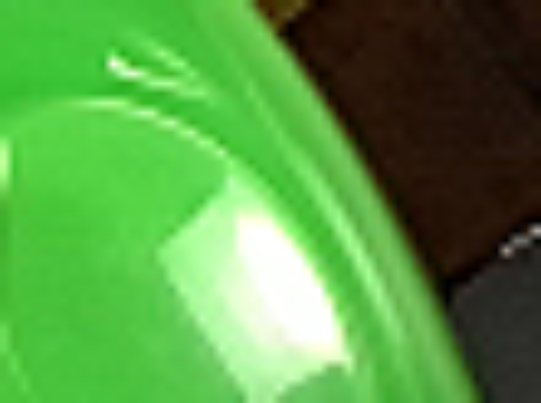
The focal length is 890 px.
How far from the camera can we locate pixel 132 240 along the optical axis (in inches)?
6.82

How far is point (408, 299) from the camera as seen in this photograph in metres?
0.093

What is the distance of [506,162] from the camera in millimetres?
925

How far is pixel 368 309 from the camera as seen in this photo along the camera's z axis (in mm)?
94

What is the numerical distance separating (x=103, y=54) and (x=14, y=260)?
52 millimetres

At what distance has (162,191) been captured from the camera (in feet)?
0.563

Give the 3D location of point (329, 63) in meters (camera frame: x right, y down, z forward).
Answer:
(0.068, -0.156, 1.019)

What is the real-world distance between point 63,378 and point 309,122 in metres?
0.104

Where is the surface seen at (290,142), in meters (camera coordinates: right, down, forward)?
(0.002, -0.007, 0.100)

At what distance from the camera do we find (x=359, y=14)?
3.242 feet

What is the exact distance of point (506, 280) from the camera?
0.650 meters

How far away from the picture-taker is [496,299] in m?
0.655

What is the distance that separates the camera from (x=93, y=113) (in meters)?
0.173

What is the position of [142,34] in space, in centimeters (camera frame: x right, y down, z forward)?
(-2.1, -2.7, 14.5)

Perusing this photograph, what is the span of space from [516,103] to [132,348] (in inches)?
31.36
